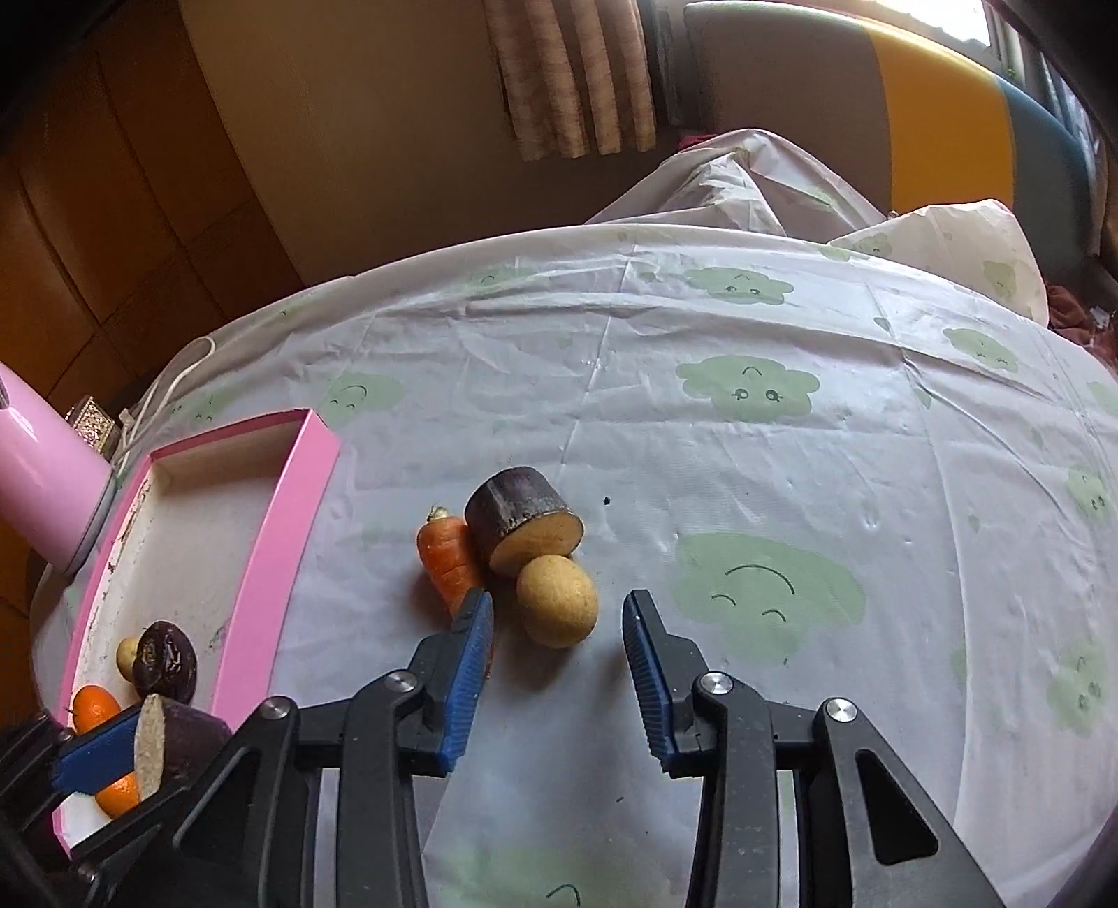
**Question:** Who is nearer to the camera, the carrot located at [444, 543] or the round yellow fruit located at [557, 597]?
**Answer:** round yellow fruit

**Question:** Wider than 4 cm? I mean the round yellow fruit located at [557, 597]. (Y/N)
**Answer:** N

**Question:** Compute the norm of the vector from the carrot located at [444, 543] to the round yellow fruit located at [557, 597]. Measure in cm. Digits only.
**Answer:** 4.5

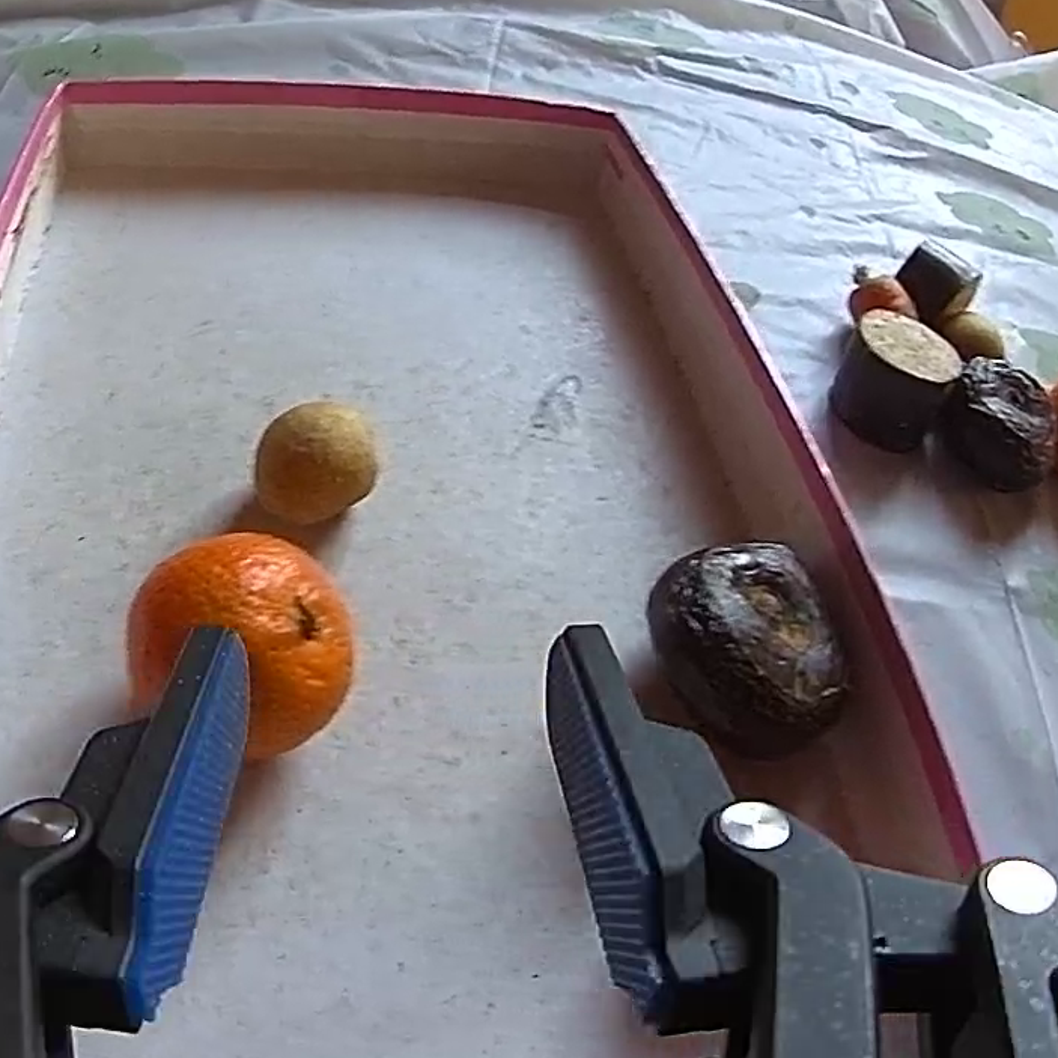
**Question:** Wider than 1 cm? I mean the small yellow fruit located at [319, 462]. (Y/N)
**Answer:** Y

